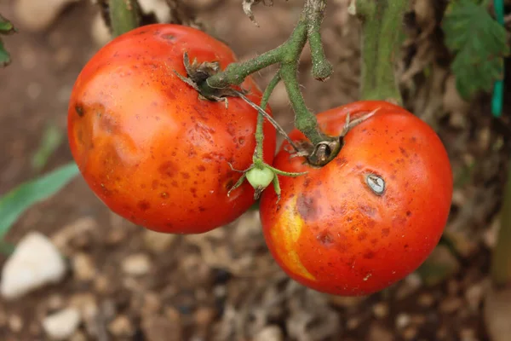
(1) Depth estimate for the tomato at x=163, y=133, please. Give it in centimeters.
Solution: roughly 32.5 cm
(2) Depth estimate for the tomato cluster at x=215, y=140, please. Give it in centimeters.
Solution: roughly 33.1 cm
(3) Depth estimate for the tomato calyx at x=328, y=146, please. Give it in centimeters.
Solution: roughly 33.9 cm
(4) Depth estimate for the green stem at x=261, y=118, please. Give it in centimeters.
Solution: roughly 32.8 cm
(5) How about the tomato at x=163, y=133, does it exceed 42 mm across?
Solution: yes
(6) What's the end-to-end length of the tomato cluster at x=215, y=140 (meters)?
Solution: roughly 0.138 m
